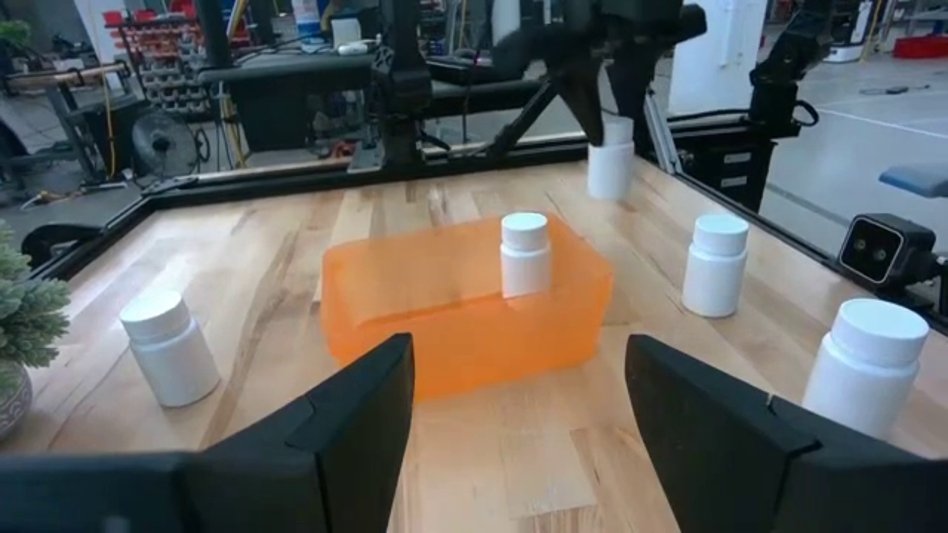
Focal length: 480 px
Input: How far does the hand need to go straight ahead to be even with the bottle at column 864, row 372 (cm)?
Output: 12.1
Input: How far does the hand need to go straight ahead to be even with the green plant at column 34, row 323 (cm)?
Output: 17.9
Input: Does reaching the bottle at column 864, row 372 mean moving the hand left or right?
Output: right
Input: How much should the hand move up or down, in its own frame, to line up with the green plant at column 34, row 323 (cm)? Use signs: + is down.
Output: 8.1
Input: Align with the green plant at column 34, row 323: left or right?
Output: left
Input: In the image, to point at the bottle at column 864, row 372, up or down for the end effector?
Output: down
